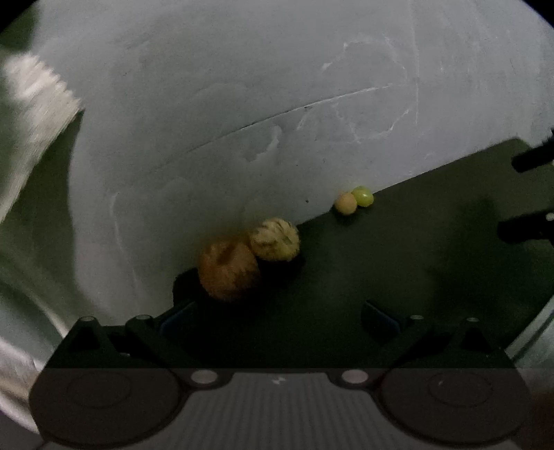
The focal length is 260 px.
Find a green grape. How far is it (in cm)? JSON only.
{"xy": [362, 194], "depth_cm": 30.1}
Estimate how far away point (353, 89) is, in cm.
22.1
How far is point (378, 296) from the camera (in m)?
0.232
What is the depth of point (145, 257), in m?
0.284
